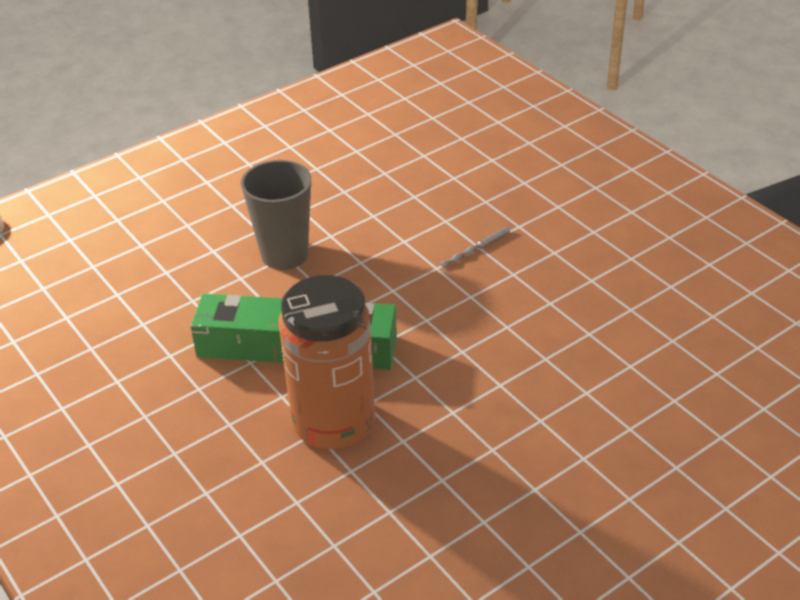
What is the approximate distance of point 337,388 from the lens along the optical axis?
1002 millimetres

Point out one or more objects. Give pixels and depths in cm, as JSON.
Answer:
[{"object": "cup", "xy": [281, 216], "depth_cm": 118.7}]

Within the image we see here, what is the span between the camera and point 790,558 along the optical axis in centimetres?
96.1

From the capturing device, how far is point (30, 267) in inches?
49.49

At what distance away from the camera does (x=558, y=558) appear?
0.967 m

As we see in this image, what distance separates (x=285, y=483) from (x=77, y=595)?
0.634 feet

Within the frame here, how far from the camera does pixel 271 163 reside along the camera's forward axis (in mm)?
1223

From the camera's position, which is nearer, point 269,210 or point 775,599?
point 775,599

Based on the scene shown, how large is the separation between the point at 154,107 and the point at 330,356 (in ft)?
7.369

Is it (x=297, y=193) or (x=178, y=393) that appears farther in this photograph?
(x=297, y=193)

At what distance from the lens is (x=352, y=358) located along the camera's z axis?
38.91 inches

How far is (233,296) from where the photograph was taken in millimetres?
1151

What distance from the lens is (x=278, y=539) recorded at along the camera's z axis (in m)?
0.988

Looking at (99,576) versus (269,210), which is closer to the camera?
(99,576)

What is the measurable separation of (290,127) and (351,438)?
0.521 metres

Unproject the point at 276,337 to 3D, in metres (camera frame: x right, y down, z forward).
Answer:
(-0.116, 0.035, 1.119)

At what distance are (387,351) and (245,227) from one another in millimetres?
273

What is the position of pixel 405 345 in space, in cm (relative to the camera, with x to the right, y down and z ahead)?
(0.5, 4.4, 115.6)
